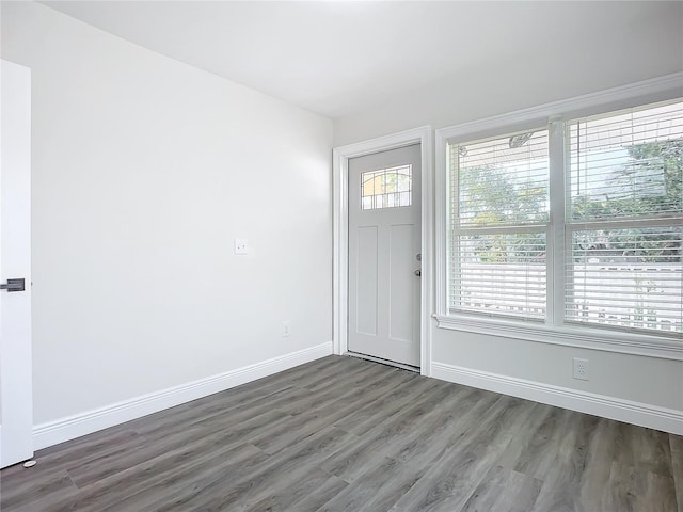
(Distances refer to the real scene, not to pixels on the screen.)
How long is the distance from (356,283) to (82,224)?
7.92 ft

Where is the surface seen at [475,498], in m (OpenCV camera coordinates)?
(0.59, 1.08, 1.66)

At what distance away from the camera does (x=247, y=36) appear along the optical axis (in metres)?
2.42

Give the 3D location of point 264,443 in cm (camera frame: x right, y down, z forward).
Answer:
(-44, 107, 215)

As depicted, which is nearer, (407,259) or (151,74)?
(151,74)

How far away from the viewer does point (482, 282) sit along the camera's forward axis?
9.77 feet

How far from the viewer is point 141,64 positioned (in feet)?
8.18

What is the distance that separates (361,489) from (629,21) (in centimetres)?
307

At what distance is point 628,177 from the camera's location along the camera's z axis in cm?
237

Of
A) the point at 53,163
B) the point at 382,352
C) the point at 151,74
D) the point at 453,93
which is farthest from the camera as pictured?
the point at 382,352

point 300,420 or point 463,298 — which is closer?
point 300,420

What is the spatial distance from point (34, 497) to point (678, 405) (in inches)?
134

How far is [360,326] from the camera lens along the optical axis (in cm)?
386

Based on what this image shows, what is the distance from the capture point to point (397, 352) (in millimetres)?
3549

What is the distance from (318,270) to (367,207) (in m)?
0.81

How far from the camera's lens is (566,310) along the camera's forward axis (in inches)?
102

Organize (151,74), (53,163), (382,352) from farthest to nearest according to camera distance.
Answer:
(382,352) > (151,74) > (53,163)

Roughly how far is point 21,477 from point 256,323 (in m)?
1.70

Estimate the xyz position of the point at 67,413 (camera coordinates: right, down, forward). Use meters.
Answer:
(-1.59, 0.92, 2.18)

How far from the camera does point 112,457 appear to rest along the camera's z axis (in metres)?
2.01

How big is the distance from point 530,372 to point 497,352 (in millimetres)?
257

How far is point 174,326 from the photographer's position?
2682 mm

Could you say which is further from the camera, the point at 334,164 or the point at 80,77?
the point at 334,164
